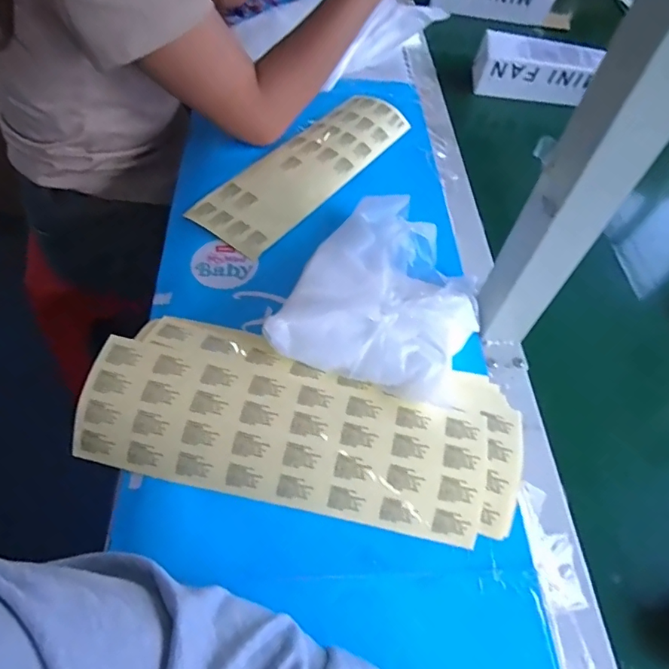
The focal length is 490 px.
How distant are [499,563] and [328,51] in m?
0.521

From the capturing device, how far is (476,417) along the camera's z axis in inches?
14.63

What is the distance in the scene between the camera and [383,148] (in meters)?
0.591

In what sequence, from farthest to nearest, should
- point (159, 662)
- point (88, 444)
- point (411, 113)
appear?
point (411, 113) → point (88, 444) → point (159, 662)

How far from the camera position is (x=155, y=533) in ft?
1.122

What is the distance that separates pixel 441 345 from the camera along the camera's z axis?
1.243 feet

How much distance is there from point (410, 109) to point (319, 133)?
157mm

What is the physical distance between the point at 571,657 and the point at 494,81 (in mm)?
687

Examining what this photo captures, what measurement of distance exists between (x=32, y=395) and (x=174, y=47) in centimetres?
137.6

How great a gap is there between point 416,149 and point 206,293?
1.054ft

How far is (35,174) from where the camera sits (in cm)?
58.3

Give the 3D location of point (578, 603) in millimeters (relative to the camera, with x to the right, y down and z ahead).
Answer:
(168, 185, 336)

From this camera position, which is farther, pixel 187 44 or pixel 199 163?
pixel 199 163

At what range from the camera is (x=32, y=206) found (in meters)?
0.634

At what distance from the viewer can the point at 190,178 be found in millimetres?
548

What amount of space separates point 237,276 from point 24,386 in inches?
52.79

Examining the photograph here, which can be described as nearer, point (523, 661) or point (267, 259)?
point (523, 661)

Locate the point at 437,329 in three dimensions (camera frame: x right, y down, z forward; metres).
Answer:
(0.081, -0.004, 0.387)

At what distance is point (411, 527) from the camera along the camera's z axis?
0.342 meters

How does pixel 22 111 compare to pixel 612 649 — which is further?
pixel 22 111

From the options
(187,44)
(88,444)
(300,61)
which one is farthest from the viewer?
(300,61)

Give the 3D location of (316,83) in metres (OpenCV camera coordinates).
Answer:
(-0.021, -0.284, 0.553)

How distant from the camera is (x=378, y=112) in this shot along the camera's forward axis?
617 millimetres
